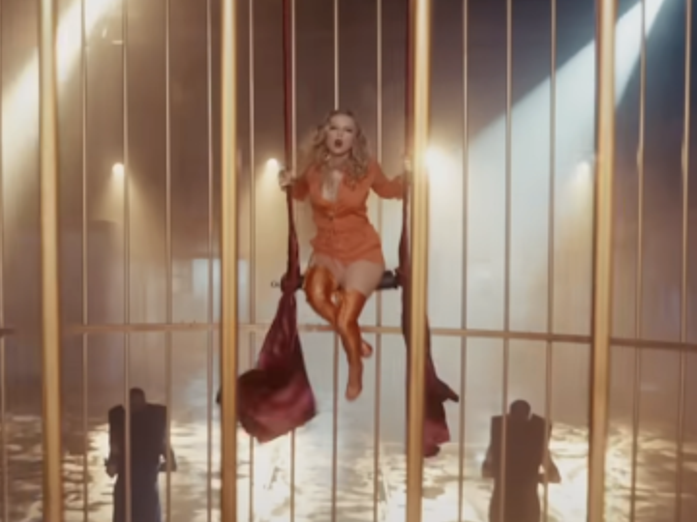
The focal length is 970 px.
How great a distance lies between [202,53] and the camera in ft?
39.1

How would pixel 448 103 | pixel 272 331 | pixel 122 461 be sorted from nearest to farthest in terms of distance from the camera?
pixel 272 331
pixel 122 461
pixel 448 103

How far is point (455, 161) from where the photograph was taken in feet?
41.4

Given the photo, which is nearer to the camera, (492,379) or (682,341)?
(682,341)

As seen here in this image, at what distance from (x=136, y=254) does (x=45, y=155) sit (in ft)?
40.2

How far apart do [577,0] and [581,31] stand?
0.41 m

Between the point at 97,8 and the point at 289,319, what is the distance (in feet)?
29.1

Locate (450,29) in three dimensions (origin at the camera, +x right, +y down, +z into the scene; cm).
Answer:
(112, -258, 1090)

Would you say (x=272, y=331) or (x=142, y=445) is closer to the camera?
(x=272, y=331)

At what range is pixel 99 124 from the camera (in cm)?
1217

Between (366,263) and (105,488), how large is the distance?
14.5ft

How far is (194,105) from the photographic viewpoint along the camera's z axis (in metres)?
12.0

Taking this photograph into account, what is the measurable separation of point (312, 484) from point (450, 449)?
1.62m

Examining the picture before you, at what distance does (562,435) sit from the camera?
8976mm

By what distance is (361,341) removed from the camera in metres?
2.94

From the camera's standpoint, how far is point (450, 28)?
10.9 m

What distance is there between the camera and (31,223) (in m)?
12.7

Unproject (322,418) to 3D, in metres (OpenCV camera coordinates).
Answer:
(-0.28, 1.66, 10.07)

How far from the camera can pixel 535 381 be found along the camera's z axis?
1143cm

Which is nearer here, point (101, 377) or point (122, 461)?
point (122, 461)

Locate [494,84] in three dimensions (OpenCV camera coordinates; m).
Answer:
(1.72, -2.09, 11.52)

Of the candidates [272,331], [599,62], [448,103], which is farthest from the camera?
[448,103]

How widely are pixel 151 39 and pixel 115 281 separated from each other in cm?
325
